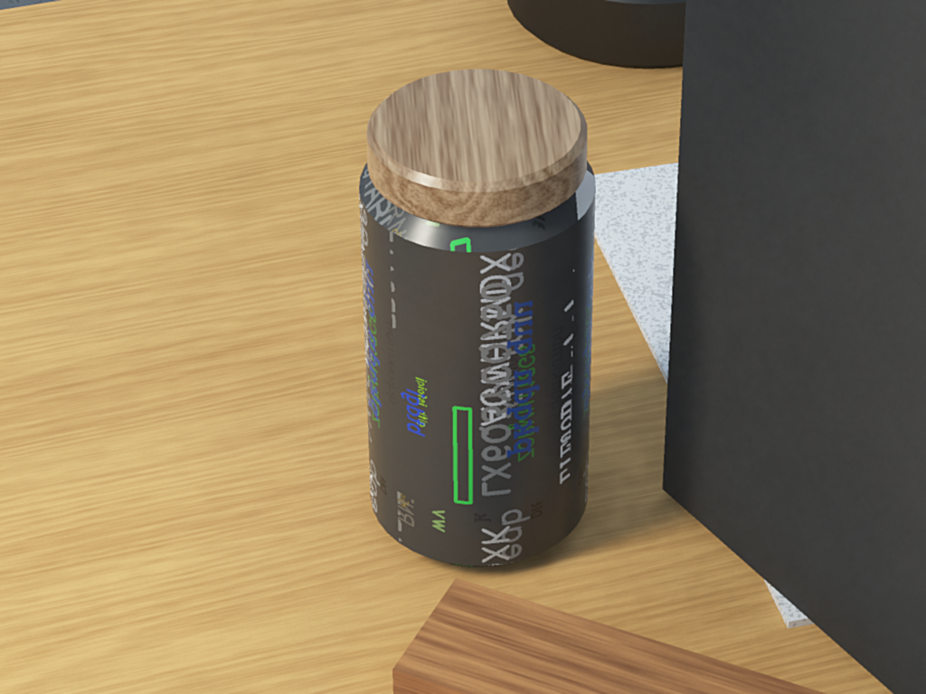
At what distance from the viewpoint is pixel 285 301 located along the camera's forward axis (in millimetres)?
929

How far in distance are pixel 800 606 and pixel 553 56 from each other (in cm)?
32.2

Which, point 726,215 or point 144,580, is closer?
point 726,215

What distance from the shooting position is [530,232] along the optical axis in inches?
29.39

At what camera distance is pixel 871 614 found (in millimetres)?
770

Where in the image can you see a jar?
(477, 314)

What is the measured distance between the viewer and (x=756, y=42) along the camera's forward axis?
0.718m

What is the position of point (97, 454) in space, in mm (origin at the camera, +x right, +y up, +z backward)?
(-116, -34, -865)

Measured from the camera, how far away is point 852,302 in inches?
28.47

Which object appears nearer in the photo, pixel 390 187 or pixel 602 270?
pixel 390 187

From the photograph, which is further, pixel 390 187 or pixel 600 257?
pixel 600 257

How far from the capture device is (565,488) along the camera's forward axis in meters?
0.811

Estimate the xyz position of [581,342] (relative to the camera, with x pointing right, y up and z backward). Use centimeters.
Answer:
(3.4, 0.1, -78.5)

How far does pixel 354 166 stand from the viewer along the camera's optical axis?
0.994 meters

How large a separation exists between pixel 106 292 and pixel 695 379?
232 mm

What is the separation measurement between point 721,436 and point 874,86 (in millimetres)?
156

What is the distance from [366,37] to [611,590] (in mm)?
328

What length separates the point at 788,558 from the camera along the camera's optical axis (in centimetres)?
79.6
